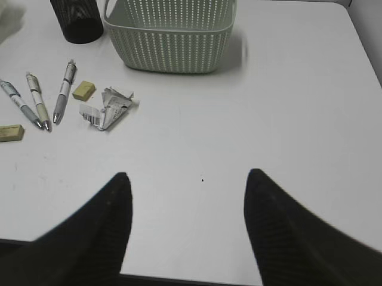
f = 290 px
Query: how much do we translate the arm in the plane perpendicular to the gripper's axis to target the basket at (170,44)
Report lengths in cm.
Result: Needs 2.2 cm to the left and 0.9 cm up to point at the basket at (170,44).
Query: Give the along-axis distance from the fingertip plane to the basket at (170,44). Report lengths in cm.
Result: 36.3 cm in the pointing direction.
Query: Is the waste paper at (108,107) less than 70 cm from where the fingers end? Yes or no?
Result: yes
